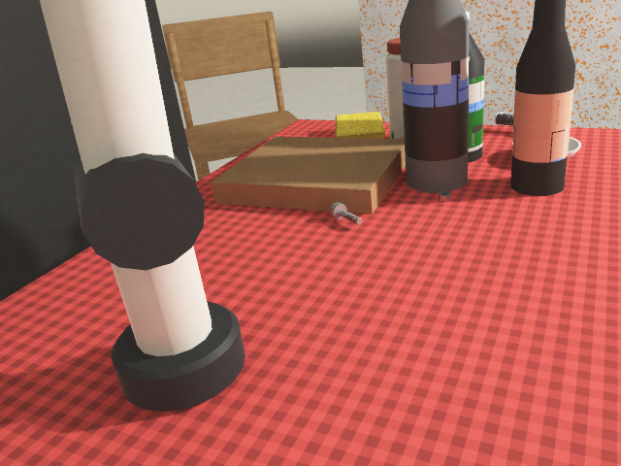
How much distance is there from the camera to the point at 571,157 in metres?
0.708

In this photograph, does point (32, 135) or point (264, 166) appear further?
point (32, 135)

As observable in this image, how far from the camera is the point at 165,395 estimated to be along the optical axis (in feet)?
1.225

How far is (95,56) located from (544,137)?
46.3 centimetres

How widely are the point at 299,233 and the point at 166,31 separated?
1.762 m

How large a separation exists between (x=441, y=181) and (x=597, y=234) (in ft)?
0.614

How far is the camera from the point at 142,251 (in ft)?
1.097

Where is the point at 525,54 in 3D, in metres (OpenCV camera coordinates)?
(0.225, -0.186, 0.570)

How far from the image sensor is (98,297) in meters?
0.533

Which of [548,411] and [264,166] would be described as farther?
[264,166]

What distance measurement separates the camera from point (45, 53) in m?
0.876

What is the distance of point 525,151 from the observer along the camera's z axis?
0.603 m

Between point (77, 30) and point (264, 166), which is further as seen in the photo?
point (264, 166)

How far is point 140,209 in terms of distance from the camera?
324 mm

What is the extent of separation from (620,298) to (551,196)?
20.5 centimetres

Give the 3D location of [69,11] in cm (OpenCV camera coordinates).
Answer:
(-12.0, -11.1, 28.8)

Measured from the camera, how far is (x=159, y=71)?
1.092m

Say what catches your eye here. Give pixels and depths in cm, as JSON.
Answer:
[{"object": "box", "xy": [313, 174], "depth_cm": 67.5}, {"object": "bolt", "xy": [341, 213], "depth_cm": 61.0}, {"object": "sponge", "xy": [360, 125], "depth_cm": 84.7}]
